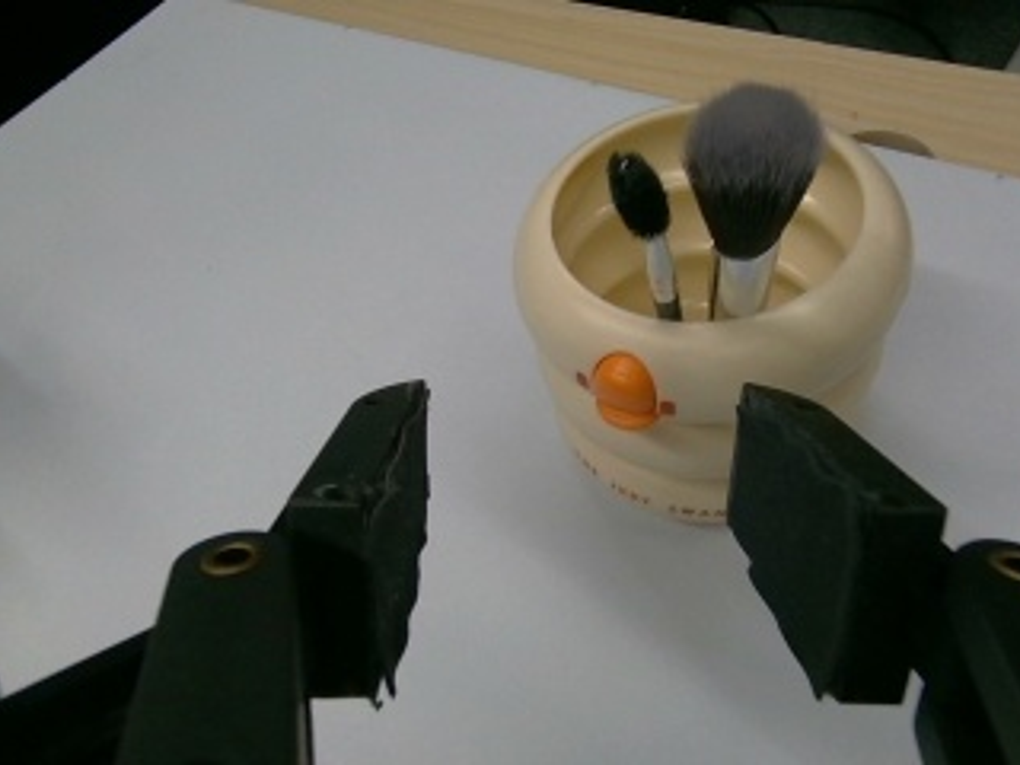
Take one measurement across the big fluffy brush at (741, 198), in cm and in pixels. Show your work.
Actual size ~ 1.9 cm
Edges: (690, 177), (788, 217)
Apparent size = sqrt((788 - 690)**2 + (217 - 177)**2) = 106 px
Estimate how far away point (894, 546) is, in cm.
6.9
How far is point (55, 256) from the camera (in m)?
0.41
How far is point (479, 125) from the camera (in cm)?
37.4
